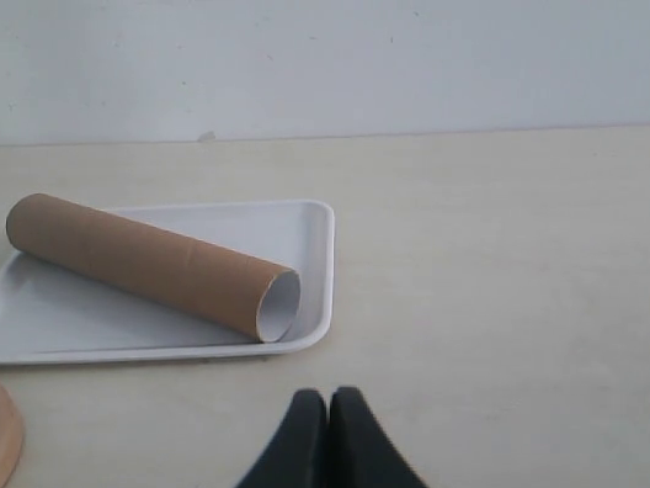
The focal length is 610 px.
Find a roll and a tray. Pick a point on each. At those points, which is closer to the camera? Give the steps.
Roll: at (244, 292), depth: about 37.4 cm
Tray: at (40, 313), depth: about 45.1 cm
Comparison: 37.4 < 45.1
Closer to the camera: roll
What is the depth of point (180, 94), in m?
0.68
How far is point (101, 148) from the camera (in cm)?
72.2
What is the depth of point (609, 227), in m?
0.49
